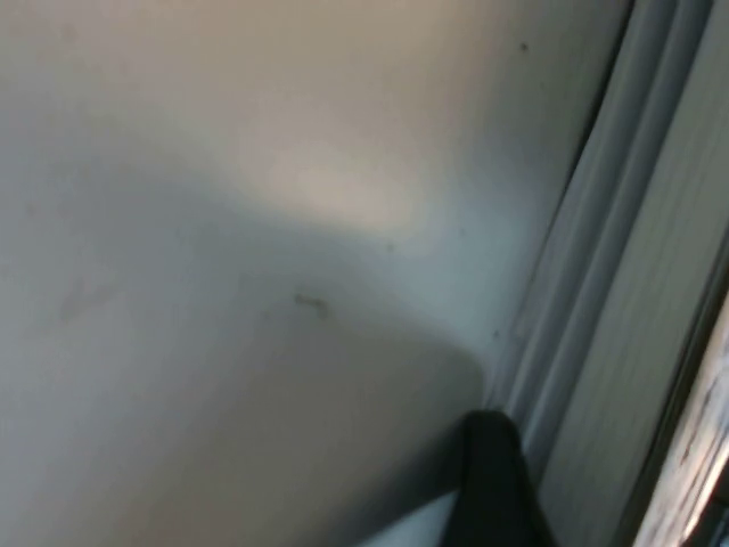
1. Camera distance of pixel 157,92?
6.0 cm.
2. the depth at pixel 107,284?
6.2 cm.
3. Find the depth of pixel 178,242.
6.6 cm.
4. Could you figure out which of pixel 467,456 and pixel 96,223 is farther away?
Pixel 467,456.
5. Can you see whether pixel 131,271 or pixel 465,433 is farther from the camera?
Pixel 465,433.
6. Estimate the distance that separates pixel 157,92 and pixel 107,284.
1.8 cm.
